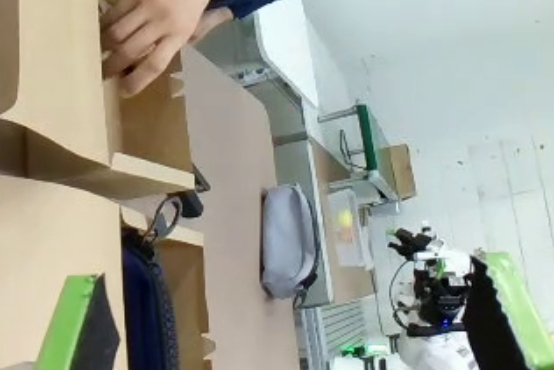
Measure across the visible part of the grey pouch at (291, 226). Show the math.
Real size ≈ 21.3 cm
Edges: (291, 185), (291, 297)
Size in pixels = 297 - 185 = 112 px
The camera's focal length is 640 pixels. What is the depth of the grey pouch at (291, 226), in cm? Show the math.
Distance = focal length * real size / size in pixels = 640 * 21.3 / 112 = 121.7 cm
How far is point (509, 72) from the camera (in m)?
3.75
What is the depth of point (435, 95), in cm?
383.8
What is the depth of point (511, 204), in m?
3.49
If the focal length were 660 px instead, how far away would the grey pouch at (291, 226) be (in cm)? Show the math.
Distance = focal length * real size / size in pixels = 660 * 21.3 / 112 = 125.5 cm
